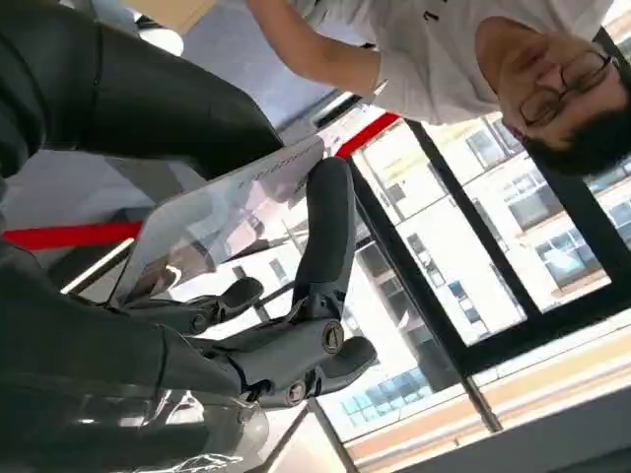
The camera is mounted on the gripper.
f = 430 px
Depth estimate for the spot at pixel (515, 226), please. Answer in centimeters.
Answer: I'd say 332.5 centimeters.
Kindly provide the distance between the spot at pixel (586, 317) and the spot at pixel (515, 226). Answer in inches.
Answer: That's roughly 32.1 inches.
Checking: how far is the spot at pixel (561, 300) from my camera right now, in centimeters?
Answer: 321.5 centimeters or so.
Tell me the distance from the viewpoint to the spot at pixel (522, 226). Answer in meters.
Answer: Roughly 3.305 meters.
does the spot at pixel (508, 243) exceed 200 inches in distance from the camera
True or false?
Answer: false
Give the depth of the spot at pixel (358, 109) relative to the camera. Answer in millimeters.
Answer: Roughly 3547 millimeters from the viewpoint.
